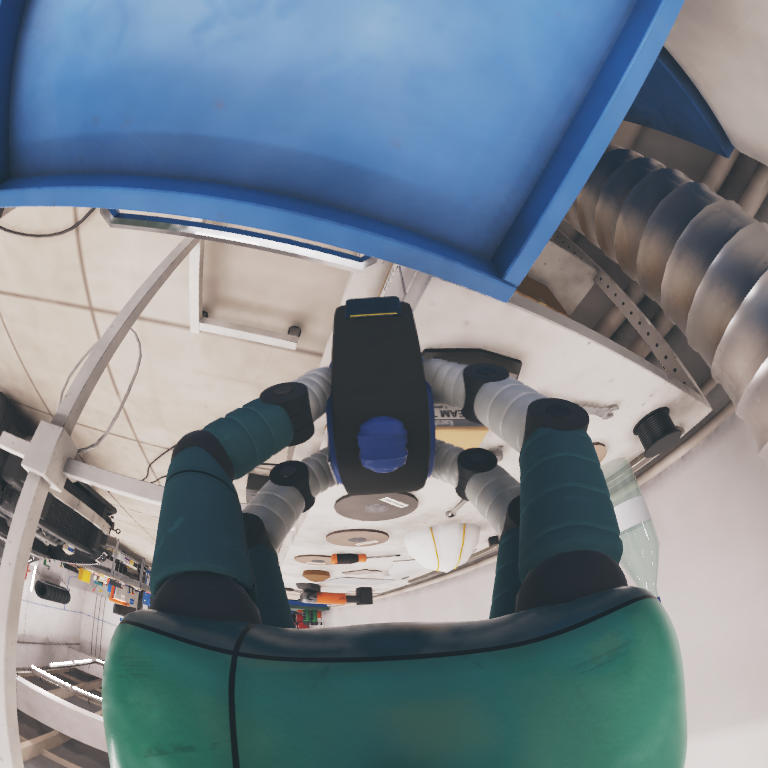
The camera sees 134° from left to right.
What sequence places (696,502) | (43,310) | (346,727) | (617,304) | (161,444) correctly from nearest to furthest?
(346,727) → (696,502) → (617,304) → (43,310) → (161,444)

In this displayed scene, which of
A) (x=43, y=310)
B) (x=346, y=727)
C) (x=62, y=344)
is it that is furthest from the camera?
(x=62, y=344)

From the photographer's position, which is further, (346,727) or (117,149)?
(117,149)

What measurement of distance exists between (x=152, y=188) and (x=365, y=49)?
112 mm

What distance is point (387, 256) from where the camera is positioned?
145 mm

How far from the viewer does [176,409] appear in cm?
165.4

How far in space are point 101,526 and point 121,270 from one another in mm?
2605

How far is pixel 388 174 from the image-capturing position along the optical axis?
13.3 centimetres

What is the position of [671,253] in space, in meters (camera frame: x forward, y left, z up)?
(0.272, -0.355, 0.161)

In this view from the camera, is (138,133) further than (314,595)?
No

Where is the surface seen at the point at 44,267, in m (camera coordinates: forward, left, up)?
(0.855, 1.561, 0.535)

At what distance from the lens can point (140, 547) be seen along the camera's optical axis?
5041mm

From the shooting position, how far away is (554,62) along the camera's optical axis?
8.4cm

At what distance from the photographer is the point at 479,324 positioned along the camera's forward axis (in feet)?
0.88

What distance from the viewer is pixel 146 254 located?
959 mm

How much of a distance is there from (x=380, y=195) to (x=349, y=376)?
0.10 metres

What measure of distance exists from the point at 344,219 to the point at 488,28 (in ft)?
0.39

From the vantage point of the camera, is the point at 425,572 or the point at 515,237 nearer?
the point at 515,237

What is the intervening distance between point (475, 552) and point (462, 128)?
3.748 feet

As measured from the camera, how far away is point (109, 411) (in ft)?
5.37

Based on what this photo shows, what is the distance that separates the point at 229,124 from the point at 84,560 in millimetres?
4224

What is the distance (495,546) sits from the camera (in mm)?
903

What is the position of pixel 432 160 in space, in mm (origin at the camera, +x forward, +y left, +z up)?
(128, -23, 105)
